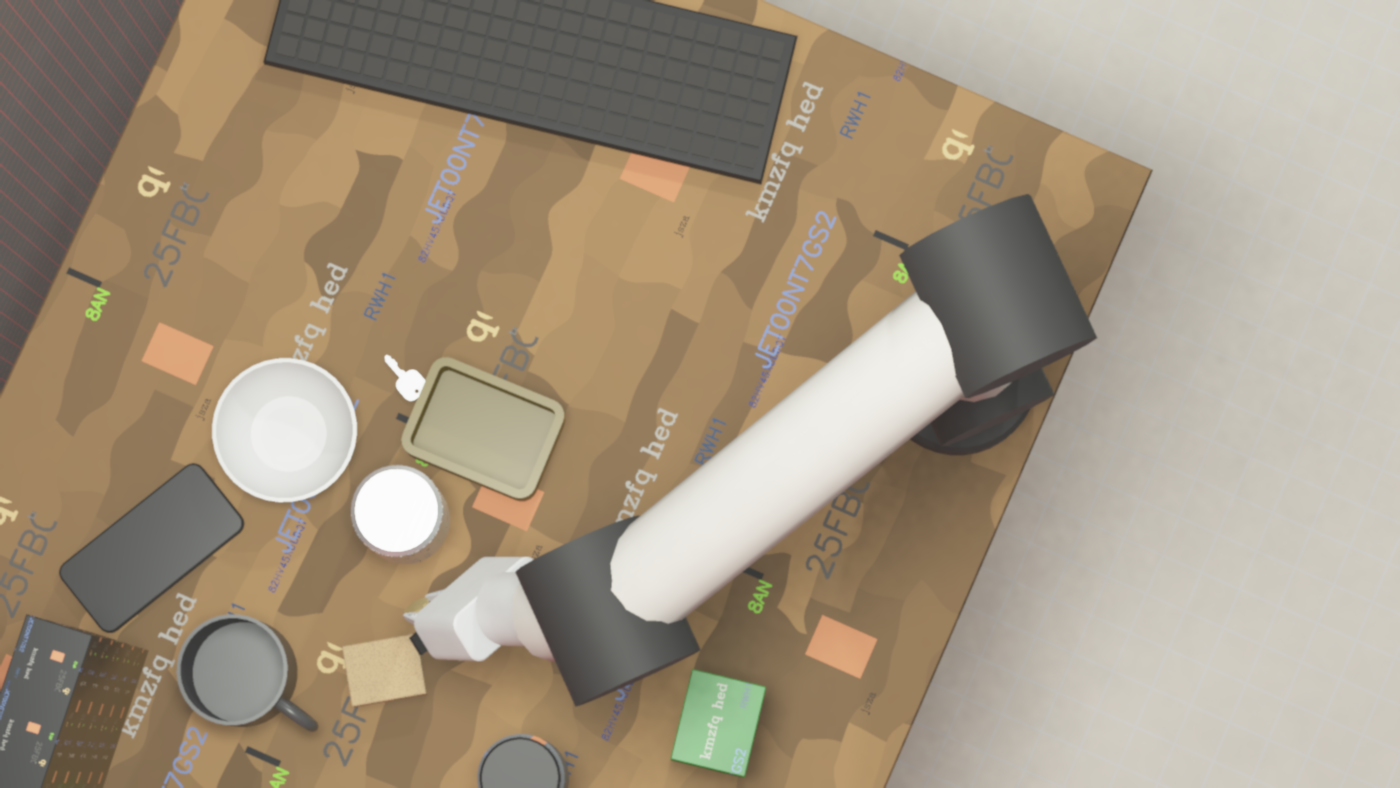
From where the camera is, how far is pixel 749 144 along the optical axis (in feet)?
10.095

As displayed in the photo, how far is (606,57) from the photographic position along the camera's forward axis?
308.4 cm

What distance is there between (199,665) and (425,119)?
49.7cm

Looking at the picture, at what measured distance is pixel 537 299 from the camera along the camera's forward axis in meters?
3.078

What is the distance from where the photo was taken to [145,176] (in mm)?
3087

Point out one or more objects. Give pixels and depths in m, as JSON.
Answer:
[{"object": "bowl", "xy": [284, 430], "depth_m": 3.061}, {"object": "box", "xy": [718, 723], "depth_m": 2.916}]

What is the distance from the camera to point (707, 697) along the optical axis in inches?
114.88

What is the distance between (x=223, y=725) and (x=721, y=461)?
642mm

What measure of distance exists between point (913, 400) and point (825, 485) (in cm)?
9.6

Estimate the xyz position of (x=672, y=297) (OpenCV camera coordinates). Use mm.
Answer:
(-23, -81, 3079)

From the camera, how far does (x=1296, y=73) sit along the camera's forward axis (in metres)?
3.912

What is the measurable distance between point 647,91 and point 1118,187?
40.7 cm

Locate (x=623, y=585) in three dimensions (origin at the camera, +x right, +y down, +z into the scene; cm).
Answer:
(-5.5, 13.8, 263.2)

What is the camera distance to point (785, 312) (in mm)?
3079

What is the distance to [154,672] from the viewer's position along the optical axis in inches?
119.76

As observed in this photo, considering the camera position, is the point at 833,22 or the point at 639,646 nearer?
the point at 639,646

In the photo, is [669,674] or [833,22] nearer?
[669,674]

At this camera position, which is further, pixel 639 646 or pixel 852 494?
pixel 852 494
